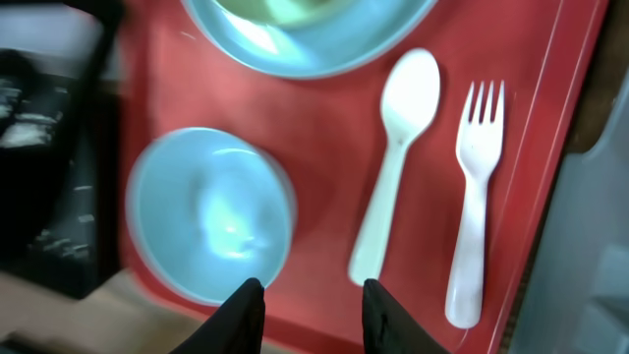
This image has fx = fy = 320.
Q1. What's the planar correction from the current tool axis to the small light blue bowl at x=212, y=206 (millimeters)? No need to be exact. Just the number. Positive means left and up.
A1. 80, -58

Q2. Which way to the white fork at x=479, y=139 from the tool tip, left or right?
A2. right

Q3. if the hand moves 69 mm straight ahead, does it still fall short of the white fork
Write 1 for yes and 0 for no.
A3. 1

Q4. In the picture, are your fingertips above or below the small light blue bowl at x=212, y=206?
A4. below

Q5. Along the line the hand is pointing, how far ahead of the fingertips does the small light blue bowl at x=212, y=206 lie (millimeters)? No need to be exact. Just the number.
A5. 150

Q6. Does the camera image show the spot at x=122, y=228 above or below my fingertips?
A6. above

